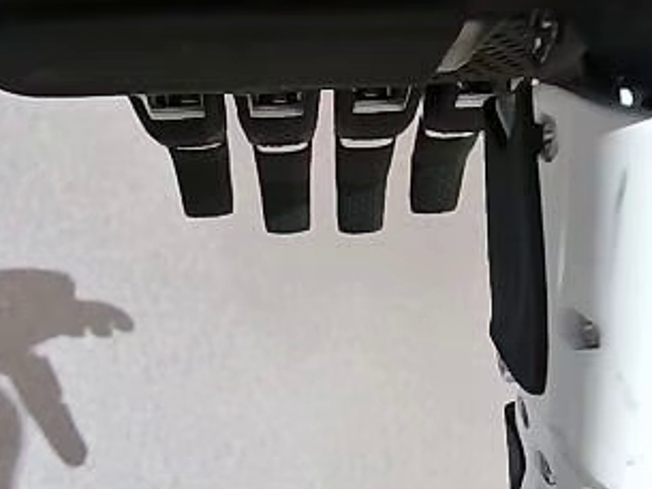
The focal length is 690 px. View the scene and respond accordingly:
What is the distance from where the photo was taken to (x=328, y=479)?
0.686 m

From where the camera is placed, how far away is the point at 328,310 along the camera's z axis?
746 mm

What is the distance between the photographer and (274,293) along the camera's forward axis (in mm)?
706

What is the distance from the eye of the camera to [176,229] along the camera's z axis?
25.60 inches

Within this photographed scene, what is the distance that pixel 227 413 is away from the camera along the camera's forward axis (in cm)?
63.2

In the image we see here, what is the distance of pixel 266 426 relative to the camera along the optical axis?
0.655 m

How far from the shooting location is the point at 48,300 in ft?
1.832

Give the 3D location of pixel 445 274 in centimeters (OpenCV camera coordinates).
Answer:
(15.3, 3.9, 88.8)

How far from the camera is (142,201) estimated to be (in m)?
0.637

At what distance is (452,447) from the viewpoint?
81.2cm

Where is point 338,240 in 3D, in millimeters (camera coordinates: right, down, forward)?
(14, -4, 783)

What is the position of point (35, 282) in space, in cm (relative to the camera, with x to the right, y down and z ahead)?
(-23.5, 3.2, 55.6)

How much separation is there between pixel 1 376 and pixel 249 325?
0.230 meters
